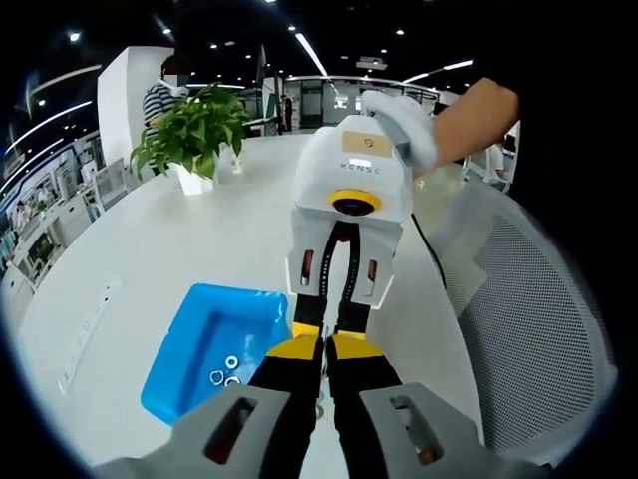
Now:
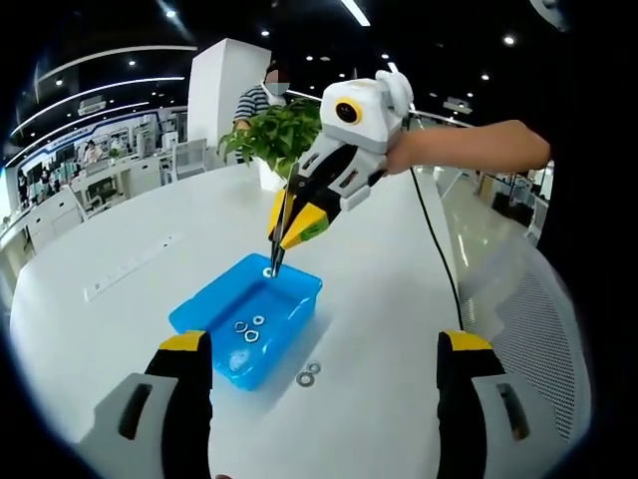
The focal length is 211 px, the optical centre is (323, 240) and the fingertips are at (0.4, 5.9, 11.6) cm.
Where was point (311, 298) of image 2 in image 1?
[282, 317]
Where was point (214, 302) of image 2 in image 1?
[179, 357]
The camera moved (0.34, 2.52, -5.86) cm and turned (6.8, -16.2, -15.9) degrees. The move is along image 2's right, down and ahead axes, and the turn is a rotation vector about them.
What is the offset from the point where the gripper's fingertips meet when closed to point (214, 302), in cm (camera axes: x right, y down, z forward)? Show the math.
Match in image 1: (179, 357)
Lens distortion: too large to triangulate
Depth by eye: about 24.5 cm
Right of the camera: about -14.4 cm
Down from the camera: about 8.3 cm
Offset = (right, down, depth) - fingertips = (-14.4, 8.3, 24.5) - (0.4, 5.9, 11.6) = (-14.8, 2.4, 12.9) cm
Between the fingers? no
